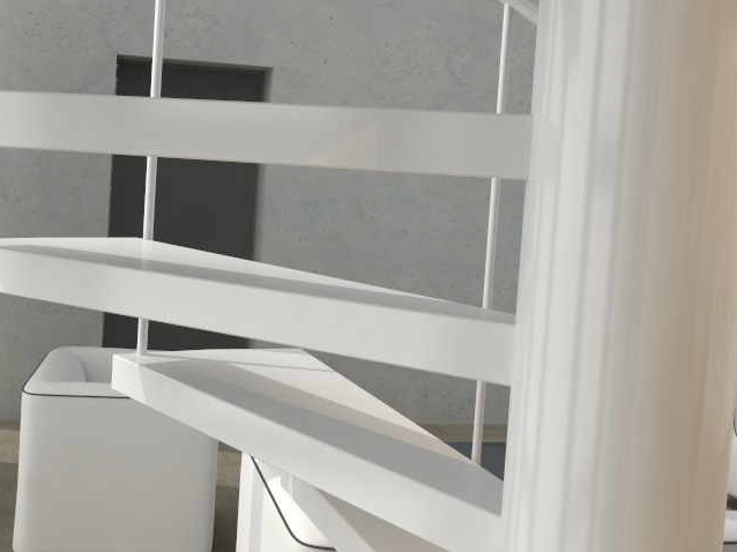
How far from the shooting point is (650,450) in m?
0.88

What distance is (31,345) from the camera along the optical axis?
5723 millimetres

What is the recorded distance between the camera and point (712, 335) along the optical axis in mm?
884

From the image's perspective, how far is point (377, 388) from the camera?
6283mm

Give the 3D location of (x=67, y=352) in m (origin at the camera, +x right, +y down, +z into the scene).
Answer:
(-1.25, 0.32, 4.21)

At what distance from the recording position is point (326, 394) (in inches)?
61.0

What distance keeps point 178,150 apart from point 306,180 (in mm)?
5025

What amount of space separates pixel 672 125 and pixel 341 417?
0.71 metres

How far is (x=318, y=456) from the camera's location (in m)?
1.29

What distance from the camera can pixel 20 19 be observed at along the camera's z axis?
5.50m

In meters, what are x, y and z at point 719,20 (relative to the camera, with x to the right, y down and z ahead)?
(0.29, -0.21, 0.85)

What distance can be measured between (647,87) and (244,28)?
5.22 metres

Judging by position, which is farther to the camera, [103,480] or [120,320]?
[120,320]

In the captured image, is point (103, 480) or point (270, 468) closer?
point (270, 468)

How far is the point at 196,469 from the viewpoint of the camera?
369 cm

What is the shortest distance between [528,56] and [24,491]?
4058mm

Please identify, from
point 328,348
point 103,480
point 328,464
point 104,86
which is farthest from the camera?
point 104,86

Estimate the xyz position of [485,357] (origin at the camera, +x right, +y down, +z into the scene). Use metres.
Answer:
(0.11, 0.08, 1.01)

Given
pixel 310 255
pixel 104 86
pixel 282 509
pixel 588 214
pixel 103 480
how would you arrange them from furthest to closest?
pixel 310 255 → pixel 104 86 → pixel 103 480 → pixel 282 509 → pixel 588 214

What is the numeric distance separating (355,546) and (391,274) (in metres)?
4.69

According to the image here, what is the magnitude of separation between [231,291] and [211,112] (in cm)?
25

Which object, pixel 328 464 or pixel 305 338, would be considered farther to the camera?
pixel 328 464

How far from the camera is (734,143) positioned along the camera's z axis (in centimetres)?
87
